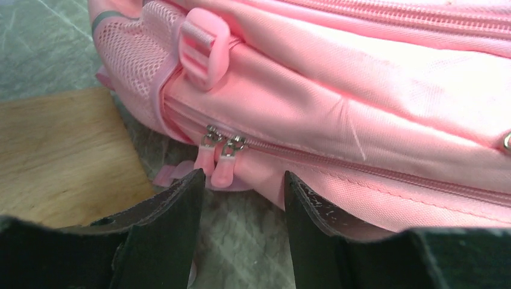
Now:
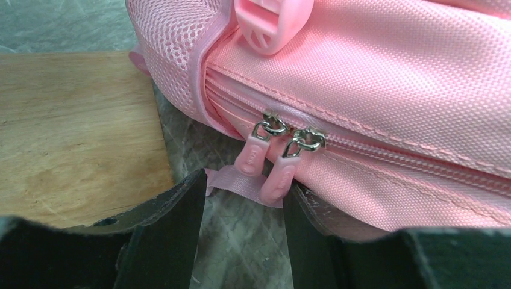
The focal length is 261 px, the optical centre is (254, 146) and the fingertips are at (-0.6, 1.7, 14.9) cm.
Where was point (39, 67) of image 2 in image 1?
[1, 118]
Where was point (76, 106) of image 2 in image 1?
[51, 153]
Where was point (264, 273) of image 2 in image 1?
[255, 275]
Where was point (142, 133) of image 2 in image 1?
[123, 171]
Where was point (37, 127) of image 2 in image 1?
[15, 182]
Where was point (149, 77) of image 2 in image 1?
[117, 112]
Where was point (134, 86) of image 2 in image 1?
[105, 124]
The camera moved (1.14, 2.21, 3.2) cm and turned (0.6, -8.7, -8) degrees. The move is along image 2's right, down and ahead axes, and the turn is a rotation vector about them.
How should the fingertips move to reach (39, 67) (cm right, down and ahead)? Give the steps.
Same point in image 1: (1, 118)
Lens distortion: small
With the camera's turn undone = (1, 118) rotated by (-0.6, 8.7, 8) degrees = (74, 96)
Shift in x = 74 - 39 = 35 px
Pixels from centre = 74 - 254 = -180 px
Depth = (focal length * move right - pixels from centre * move ahead) / shift = (261 * 1.14 - (-180) * 3.2) / 35 = (297.54 - (-576)) / 35 = 873.54 / 35 = 25.0 cm
Right of the camera: about -20.9 cm
Down from the camera: about -7.6 cm
Offset = (right, down, depth) - fingertips = (-20.9, -7.6, 25.0) - (-0.6, 1.7, 14.9) = (-20.3, -9.3, 10.1) cm
Would closing now pinch that exact spot? no
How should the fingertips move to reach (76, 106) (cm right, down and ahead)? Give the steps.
Same point in image 1: (51, 153)
Lens distortion: small
With the camera's turn undone = (51, 153) rotated by (-0.6, 8.7, 8) degrees = (109, 132)
Shift in x = 109 - 76 = 33 px
Pixels from centre = 109 - 254 = -145 px
Depth = (focal length * move right - pixels from centre * move ahead) / shift = (261 * 1.14 - (-145) * 3.2) / 33 = (297.54 - (-464)) / 33 = 761.54 / 33 = 23.1 cm
Right of the camera: about -16.0 cm
Down from the camera: about -3.6 cm
Offset = (right, down, depth) - fingertips = (-16.0, -3.6, 23.1) - (-0.6, 1.7, 14.9) = (-15.4, -5.3, 8.2) cm
Would closing now pinch that exact spot? no
